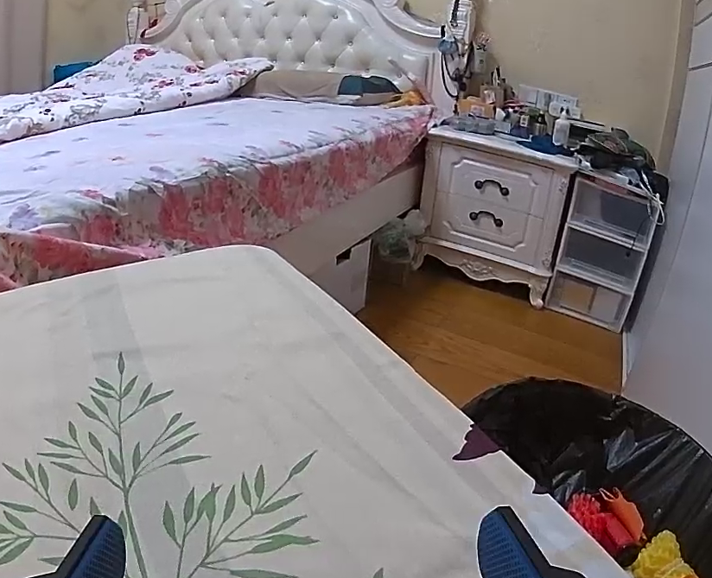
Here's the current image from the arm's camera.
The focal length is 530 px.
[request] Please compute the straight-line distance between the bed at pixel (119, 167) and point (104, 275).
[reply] 1.7ft
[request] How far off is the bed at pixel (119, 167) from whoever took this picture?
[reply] 2.8ft
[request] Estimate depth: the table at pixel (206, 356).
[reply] 1.1ft
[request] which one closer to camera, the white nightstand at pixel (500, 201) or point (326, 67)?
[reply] The white nightstand at pixel (500, 201)
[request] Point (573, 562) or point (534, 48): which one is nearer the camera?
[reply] Point (573, 562)
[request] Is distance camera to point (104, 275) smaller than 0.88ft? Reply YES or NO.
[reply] NO
